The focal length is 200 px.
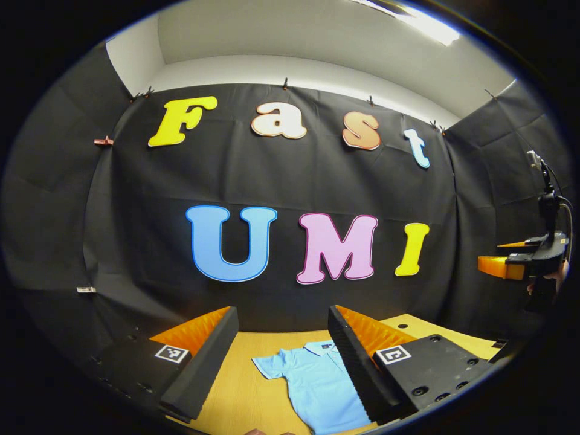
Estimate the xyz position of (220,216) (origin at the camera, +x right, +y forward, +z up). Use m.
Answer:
(-0.254, 0.676, 0.005)

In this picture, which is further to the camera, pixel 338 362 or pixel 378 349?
pixel 338 362

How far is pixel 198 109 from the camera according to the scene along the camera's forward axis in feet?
2.28

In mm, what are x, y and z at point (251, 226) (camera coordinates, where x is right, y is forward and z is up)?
(-140, 695, -39)

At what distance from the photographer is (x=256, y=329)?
736 millimetres

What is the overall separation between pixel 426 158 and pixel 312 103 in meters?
0.73

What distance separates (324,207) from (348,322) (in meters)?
0.67

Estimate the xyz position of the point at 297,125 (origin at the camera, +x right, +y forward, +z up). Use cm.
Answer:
(3.5, 75.3, 45.5)

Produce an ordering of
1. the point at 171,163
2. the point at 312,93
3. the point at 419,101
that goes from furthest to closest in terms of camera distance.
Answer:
the point at 419,101 > the point at 312,93 > the point at 171,163

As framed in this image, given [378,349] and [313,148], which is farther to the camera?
[313,148]

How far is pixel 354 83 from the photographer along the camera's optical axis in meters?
0.93

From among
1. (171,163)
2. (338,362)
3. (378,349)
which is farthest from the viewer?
(171,163)

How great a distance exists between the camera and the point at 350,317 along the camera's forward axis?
0.374ft

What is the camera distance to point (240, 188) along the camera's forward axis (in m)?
0.70

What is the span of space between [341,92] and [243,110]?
607mm

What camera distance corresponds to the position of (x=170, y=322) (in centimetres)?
62.1

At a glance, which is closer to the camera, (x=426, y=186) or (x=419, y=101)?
(x=426, y=186)

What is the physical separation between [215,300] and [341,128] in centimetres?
102.6

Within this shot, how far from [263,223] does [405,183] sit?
0.72 meters

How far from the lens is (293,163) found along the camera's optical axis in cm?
74.5

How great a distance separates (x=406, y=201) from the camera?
830mm

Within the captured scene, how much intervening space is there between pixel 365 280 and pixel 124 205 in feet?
3.80

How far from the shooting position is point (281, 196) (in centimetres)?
72.9
